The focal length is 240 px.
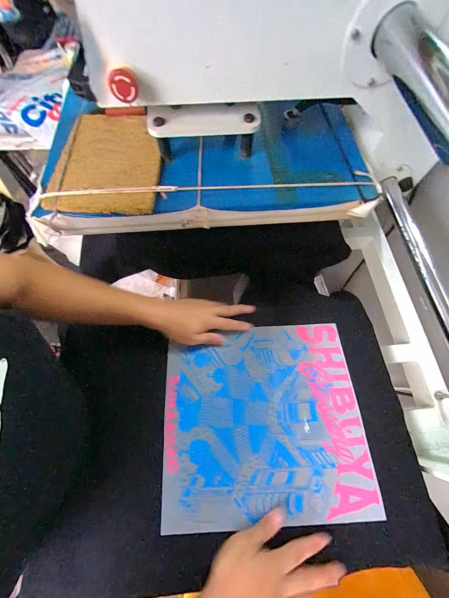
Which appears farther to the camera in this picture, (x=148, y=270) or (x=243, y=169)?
(x=148, y=270)

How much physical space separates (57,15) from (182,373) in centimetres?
273.0

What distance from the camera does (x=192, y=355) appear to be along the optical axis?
423mm

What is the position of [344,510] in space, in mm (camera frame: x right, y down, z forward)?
(174, 309, 348)

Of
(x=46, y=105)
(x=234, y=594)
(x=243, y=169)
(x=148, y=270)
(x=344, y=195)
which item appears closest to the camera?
(x=234, y=594)

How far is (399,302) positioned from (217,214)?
0.544 m

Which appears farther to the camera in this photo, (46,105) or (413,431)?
(46,105)

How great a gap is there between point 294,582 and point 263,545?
0.170 feet

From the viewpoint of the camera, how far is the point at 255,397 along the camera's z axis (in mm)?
401

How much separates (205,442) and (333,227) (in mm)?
494

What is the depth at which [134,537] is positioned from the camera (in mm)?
338

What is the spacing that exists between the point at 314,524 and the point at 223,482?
5.48 inches

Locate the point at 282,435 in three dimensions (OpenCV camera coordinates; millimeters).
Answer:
(91, 217, 379)

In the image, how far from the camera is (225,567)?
30.3cm

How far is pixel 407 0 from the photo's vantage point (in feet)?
0.924

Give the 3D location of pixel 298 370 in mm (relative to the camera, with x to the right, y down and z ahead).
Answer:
(130, 127, 423)

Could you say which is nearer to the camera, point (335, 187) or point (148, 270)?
point (335, 187)

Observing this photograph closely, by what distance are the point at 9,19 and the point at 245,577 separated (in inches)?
111.10

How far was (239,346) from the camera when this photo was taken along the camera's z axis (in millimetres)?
439

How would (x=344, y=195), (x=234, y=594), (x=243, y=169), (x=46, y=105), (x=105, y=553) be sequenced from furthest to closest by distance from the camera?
(x=46, y=105) → (x=243, y=169) → (x=344, y=195) → (x=105, y=553) → (x=234, y=594)

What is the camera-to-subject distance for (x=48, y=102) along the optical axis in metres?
0.841

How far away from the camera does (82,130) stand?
1.518ft

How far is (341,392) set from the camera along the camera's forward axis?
0.408 meters
